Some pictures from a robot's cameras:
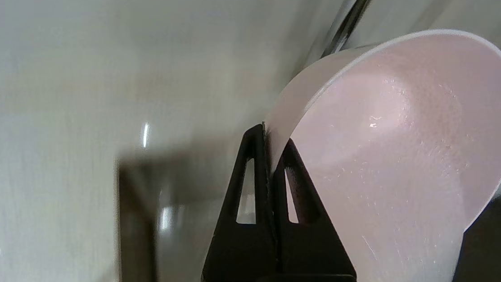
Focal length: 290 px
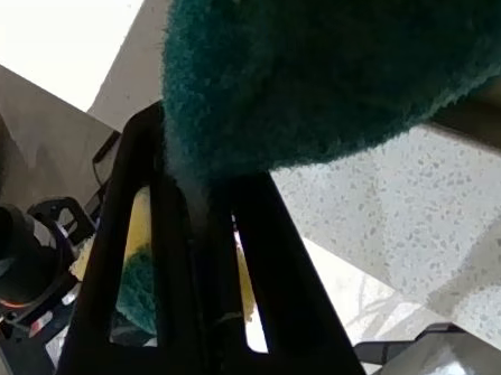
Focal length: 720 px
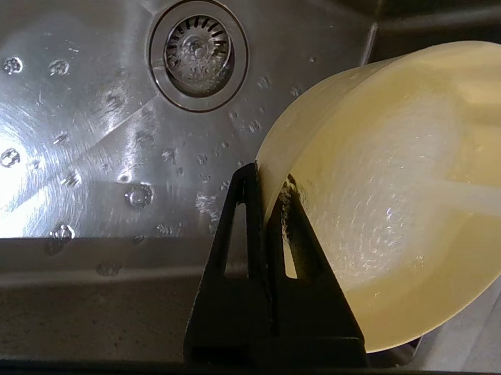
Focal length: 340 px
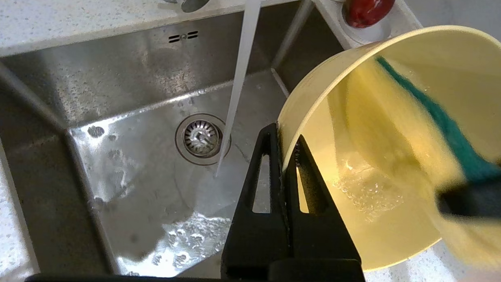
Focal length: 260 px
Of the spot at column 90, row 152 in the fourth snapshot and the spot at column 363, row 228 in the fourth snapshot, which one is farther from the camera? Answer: The farther one is the spot at column 90, row 152 in the fourth snapshot.
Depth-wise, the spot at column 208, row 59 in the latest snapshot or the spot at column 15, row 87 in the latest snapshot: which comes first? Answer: The spot at column 15, row 87 in the latest snapshot is in front.
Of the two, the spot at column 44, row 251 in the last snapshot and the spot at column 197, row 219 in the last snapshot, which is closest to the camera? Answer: The spot at column 44, row 251 in the last snapshot, it seems.
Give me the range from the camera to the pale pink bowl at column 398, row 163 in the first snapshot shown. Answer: Maybe 17.5 cm.
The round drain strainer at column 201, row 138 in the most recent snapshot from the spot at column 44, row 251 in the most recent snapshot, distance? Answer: The distance is about 33.1 cm.
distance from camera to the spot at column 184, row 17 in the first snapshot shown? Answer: Close to 38.5 cm.
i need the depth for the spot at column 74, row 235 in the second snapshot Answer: I'd estimate 71.8 cm.
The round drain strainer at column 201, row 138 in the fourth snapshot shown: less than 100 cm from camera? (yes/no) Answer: Yes
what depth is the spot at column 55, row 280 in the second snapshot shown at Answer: Estimated at 68.4 cm.
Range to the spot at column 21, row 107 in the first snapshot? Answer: 36.5 cm.
